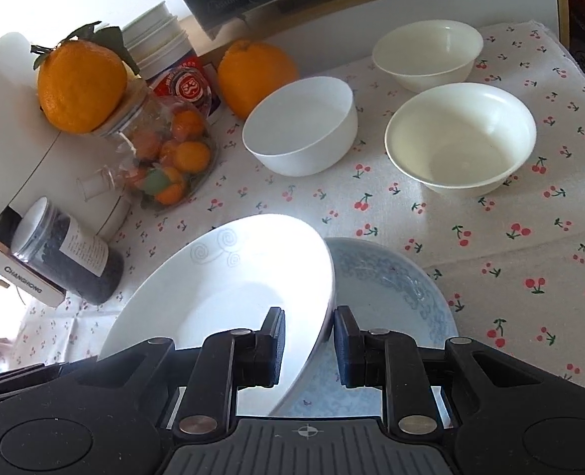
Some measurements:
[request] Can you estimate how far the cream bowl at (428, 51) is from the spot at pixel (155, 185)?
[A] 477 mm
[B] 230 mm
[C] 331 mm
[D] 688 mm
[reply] [C] 331 mm
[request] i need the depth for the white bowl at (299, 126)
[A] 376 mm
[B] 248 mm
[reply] [A] 376 mm
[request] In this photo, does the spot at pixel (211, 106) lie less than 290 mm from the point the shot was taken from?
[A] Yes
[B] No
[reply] [B] No
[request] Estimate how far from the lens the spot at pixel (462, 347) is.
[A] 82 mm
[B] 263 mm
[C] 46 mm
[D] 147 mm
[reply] [A] 82 mm
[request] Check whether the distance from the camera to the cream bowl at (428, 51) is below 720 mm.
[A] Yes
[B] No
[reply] [A] Yes
